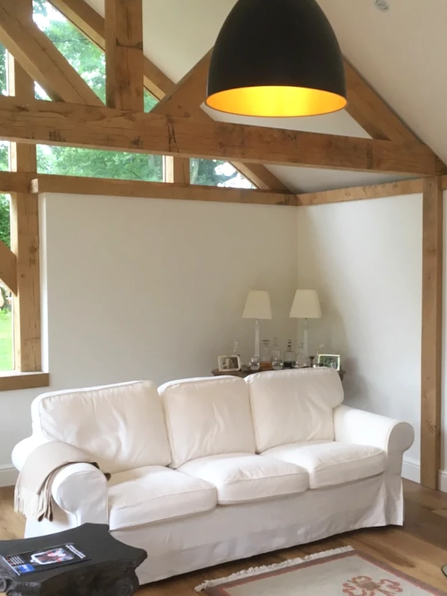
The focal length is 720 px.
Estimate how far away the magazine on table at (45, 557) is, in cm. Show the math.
Edges: (10, 567), (81, 551)
Actual size: about 24.9 cm
Apparent size = sqrt((81 - 10)^2 + (567 - 551)^2) = 73 px
Depth = focal length * actual size / apparent size = 720 * 24.9 / 73 = 245.6 cm
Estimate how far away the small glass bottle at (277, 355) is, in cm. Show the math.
Edges: (274, 337), (279, 369)
Actual size: about 26.3 cm
Apparent size = sqrt((279 - 274)^2 + (369 - 337)^2) = 32 px
Depth = focal length * actual size / apparent size = 720 * 26.3 / 32 = 591.8 cm
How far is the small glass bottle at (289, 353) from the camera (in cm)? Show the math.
Edges: (290, 339), (288, 368)
Actual size: about 24.8 cm
Apparent size = sqrt((290 - 288)^2 + (368 - 339)^2) = 29 px
Depth = focal length * actual size / apparent size = 720 * 24.8 / 29 = 615.7 cm
